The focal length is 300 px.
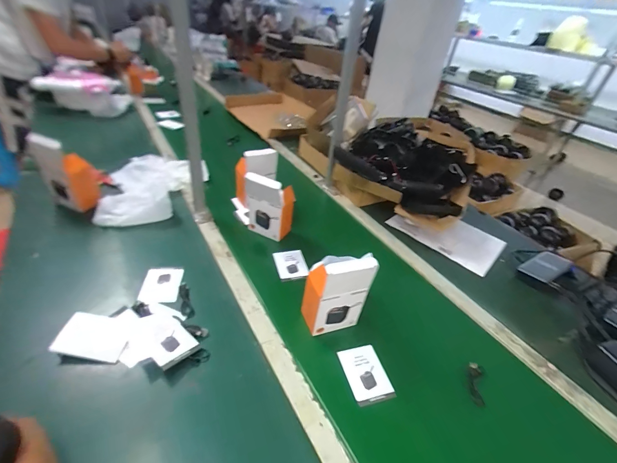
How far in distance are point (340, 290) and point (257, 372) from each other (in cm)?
19.4

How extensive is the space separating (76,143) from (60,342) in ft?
3.905

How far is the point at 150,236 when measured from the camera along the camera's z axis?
0.731m

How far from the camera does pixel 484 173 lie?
2.058m

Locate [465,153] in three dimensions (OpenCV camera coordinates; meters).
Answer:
(0.564, -0.279, 1.087)

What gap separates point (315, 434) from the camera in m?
0.444

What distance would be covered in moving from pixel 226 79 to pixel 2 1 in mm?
1154

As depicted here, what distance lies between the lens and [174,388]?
47.2 cm

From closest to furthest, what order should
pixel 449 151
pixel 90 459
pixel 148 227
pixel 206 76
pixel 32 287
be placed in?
1. pixel 90 459
2. pixel 32 287
3. pixel 148 227
4. pixel 449 151
5. pixel 206 76

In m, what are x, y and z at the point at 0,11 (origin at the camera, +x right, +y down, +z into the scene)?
(-1.079, -0.772, 1.063)

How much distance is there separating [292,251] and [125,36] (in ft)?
4.640

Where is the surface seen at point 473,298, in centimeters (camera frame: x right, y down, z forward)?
(39.5, 16.0, 72.5)

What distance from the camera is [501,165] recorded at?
209.1 cm

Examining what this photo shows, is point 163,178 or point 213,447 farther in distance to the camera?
point 163,178

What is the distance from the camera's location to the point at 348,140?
1.049 meters

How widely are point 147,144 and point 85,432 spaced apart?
1.221 meters

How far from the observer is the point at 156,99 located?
1601 mm

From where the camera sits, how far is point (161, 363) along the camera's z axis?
0.478 m

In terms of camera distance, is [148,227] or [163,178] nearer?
[148,227]

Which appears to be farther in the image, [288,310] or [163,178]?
[163,178]

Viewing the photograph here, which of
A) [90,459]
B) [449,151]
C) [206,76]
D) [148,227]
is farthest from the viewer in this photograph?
[206,76]

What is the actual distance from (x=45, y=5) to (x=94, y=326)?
4.817ft

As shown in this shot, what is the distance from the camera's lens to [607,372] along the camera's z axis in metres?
0.557
